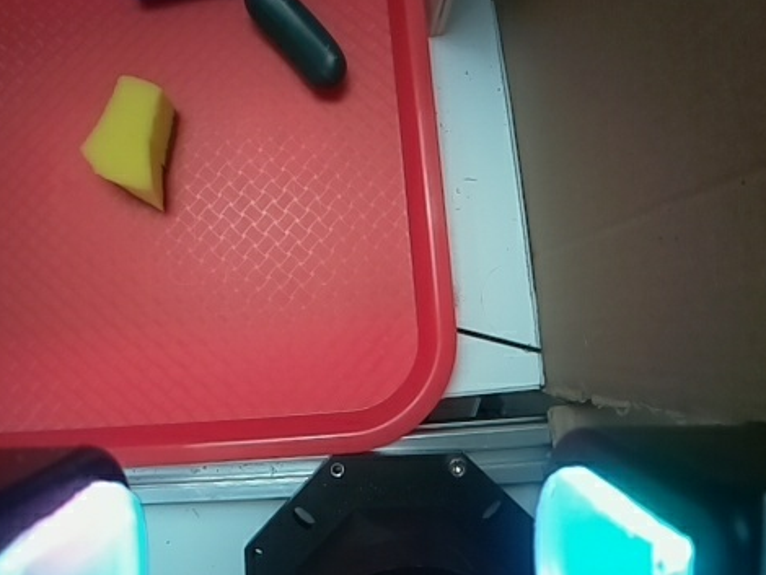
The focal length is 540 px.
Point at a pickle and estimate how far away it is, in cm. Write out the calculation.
Pixel: (295, 35)
Edge pixels: (276, 50), (313, 16)
Apparent span = sqrt((313 - 276)^2 + (50 - 16)^2) = 50 px
Physical span: about 2.8 cm
Depth = focal length * physical span / apparent span = 540 * 2.8 / 50 = 30.2 cm
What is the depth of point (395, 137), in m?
0.315
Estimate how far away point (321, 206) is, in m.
0.314
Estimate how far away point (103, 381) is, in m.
0.311
